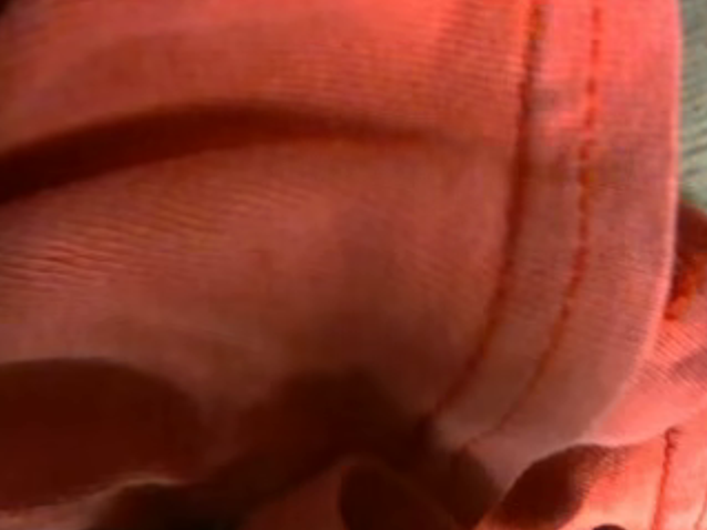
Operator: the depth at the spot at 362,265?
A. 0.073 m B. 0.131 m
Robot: A
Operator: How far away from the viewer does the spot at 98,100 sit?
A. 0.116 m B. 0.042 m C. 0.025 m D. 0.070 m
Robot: D
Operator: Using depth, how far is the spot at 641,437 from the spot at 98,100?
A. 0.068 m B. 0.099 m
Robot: A
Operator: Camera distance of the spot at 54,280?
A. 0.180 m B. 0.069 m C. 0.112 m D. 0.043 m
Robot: B
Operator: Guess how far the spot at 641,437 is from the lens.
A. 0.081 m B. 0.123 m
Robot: A
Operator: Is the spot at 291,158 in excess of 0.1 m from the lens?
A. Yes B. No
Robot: B
